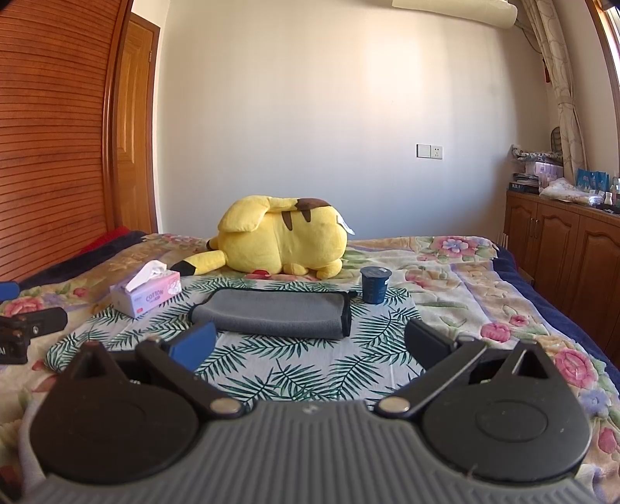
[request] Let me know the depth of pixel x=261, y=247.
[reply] 79.0 centimetres.
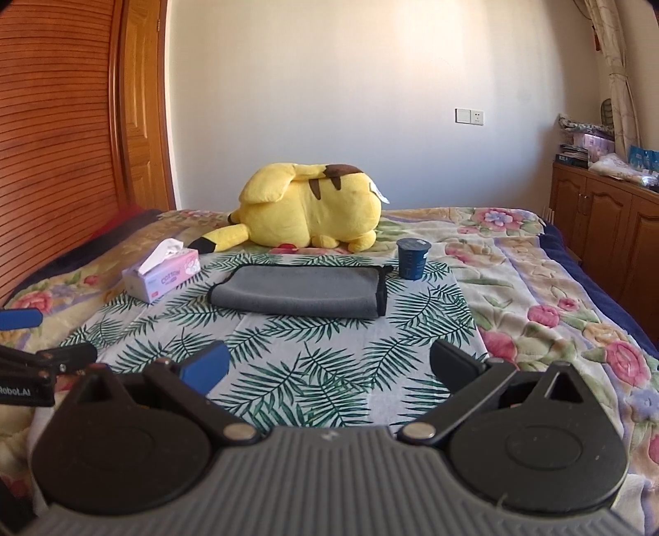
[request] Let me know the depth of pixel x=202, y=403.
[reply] 6.5 centimetres.
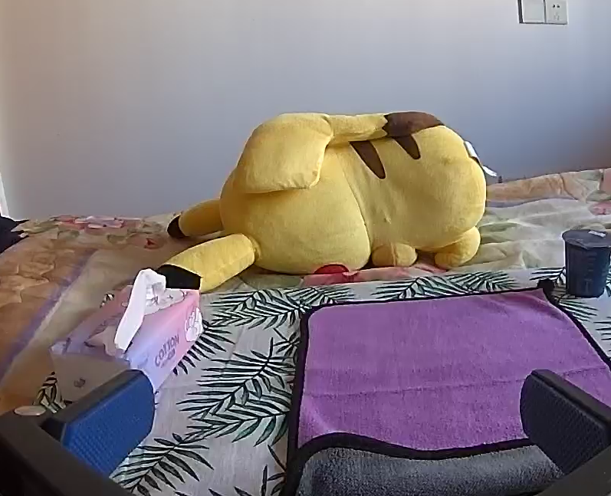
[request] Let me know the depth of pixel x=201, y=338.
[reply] 59.5 centimetres.
